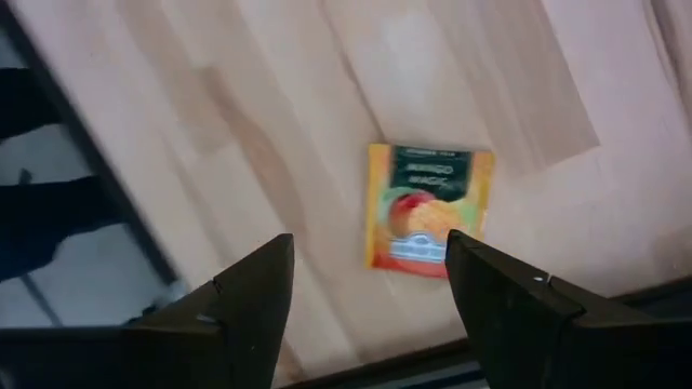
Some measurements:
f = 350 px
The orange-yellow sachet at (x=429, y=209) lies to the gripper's right.
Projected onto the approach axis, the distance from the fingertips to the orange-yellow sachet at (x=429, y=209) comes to 3.4 inches.
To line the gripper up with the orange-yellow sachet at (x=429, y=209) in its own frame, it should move 1.5 inches to the right and 0.9 inches down.
